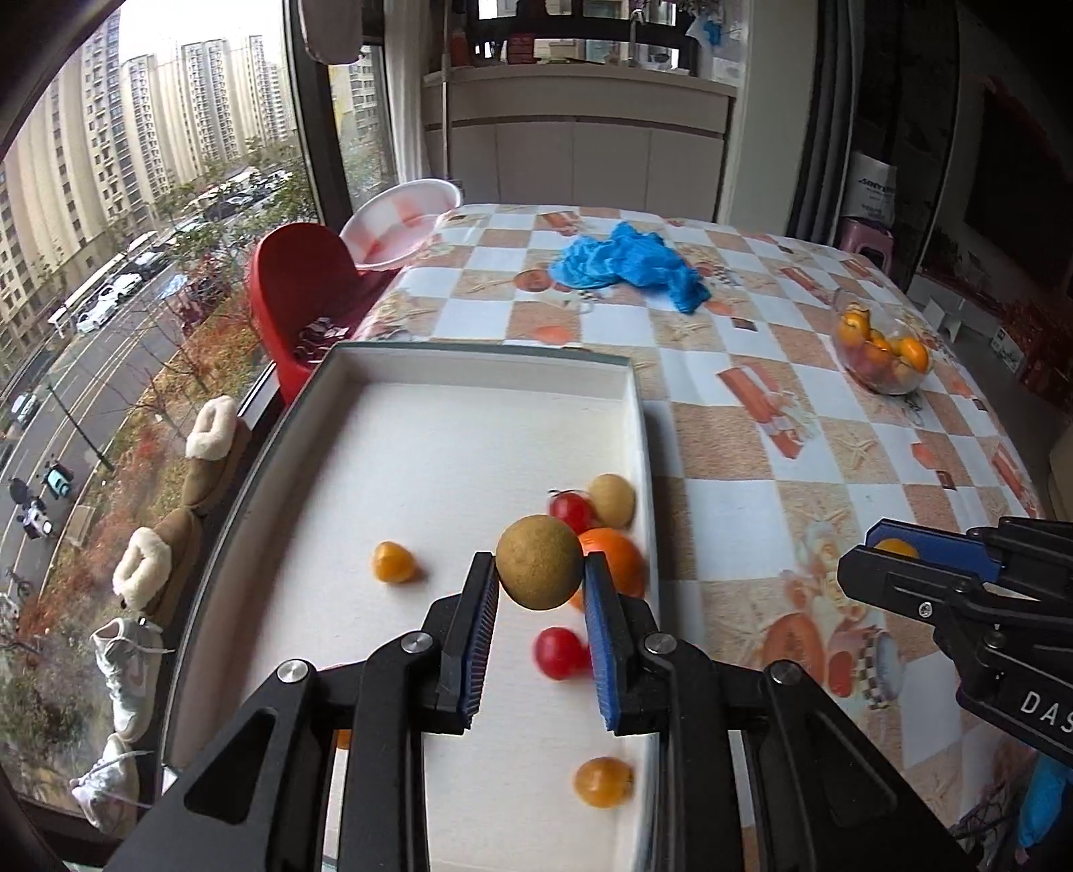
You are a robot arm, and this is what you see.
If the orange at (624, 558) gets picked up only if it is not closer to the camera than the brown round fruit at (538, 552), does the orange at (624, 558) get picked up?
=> Yes
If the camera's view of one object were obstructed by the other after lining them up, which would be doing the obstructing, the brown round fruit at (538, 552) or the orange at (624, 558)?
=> The brown round fruit
